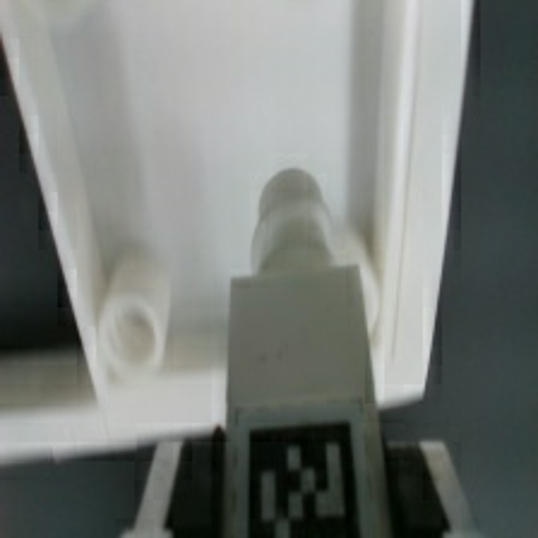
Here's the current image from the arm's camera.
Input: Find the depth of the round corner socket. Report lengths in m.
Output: Roughly 0.210 meters.
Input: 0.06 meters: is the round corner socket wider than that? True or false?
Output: False.
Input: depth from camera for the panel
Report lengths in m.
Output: Roughly 0.195 meters.
